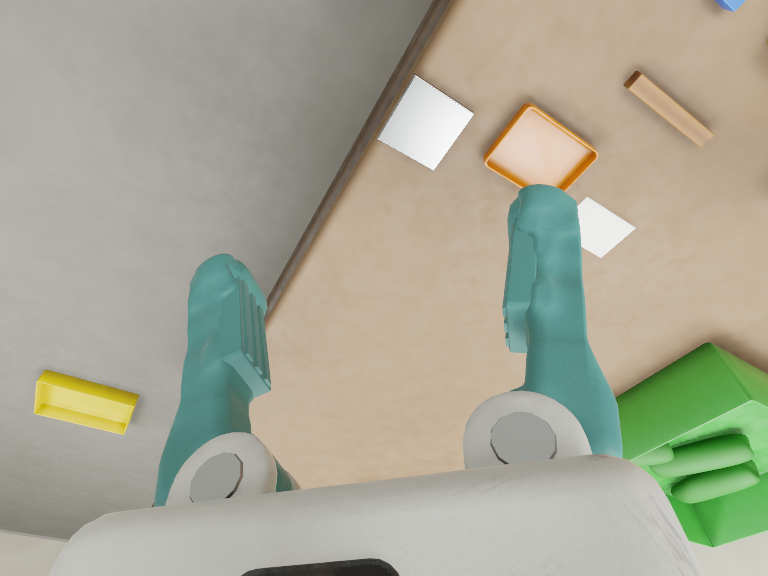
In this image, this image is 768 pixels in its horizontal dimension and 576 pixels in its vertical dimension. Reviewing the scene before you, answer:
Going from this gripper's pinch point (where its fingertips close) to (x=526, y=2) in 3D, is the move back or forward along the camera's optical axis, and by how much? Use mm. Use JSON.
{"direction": "forward", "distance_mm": 385}

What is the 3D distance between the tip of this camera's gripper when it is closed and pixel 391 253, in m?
0.636

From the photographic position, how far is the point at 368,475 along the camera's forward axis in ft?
4.389

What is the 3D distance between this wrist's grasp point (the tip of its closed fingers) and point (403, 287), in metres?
0.689

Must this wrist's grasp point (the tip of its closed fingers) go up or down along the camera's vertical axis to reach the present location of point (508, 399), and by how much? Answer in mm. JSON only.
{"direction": "down", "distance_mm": 29}

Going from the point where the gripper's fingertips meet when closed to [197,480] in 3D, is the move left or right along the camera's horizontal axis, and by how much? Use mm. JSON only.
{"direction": "left", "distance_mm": 29}

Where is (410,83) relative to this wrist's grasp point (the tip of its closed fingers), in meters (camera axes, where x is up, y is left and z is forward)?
(0.260, -0.037, 0.437)

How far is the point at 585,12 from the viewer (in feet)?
1.690

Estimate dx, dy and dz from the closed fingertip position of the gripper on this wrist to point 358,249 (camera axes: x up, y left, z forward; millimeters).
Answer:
(57, 43, 627)

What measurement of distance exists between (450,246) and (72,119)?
140.5 cm

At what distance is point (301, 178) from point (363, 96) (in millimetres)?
370

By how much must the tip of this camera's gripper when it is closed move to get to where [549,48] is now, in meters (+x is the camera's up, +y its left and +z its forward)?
(0.295, -0.213, 0.418)

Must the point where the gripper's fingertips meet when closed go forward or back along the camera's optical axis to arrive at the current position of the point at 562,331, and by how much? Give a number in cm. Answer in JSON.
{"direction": "back", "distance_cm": 4.5}

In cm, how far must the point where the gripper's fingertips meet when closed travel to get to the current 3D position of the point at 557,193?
5.0

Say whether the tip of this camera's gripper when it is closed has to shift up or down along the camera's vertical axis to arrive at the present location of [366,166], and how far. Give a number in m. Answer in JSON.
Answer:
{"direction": "up", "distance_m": 0.175}

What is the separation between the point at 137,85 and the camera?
133.1 cm

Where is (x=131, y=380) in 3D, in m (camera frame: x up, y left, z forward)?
(-0.513, 1.399, 2.347)

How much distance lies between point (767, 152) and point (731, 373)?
1.497 feet

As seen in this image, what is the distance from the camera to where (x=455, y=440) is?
1.198 m

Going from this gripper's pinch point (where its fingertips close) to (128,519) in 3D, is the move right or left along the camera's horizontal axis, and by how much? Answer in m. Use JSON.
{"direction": "left", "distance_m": 0.030}
